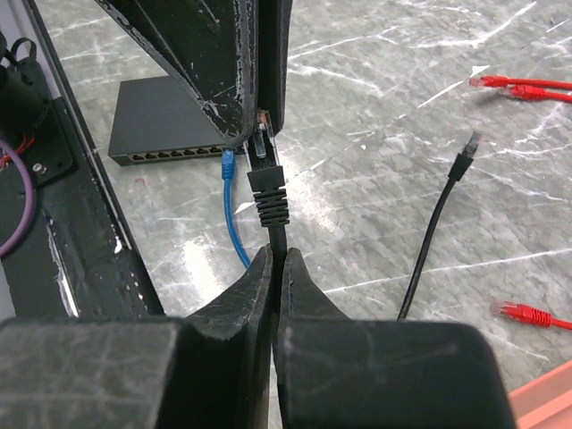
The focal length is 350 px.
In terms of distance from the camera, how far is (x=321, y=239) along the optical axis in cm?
34.1

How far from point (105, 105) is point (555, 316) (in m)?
0.524

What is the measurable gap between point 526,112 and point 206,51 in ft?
1.226

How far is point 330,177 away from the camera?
1.191 feet

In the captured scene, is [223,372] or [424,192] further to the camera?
[424,192]

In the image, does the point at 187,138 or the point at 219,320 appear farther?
the point at 187,138

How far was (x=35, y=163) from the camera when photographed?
1.307 ft

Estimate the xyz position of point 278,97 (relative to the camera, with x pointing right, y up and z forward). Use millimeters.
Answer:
(-5, 42, 129)

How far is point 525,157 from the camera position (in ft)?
1.140

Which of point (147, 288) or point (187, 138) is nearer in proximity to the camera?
point (147, 288)

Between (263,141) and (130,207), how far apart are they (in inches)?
11.64

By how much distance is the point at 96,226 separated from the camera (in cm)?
37.0

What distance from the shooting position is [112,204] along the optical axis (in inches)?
14.98

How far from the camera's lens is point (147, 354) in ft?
0.105

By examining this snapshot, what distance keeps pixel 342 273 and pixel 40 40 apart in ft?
1.708

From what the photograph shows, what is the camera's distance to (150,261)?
0.352 m

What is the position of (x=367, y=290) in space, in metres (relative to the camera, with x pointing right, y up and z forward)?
(0.068, -0.070, 0.319)
